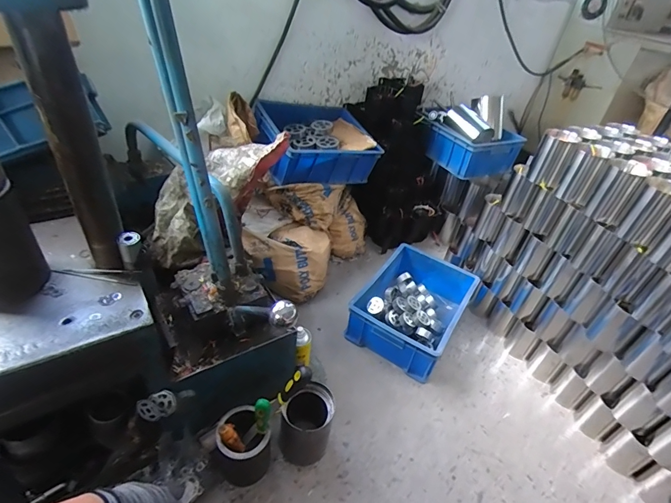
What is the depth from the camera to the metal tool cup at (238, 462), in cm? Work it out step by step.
Edges: (242, 405), (242, 487)
Real size across the view ≈ 18.1 cm
Size in pixels = 487 - 405 = 82 px
Focal length ≈ 380 px
Distance = focal length · real size / size in pixels = 380 · 18.1 / 82 = 83.9 cm
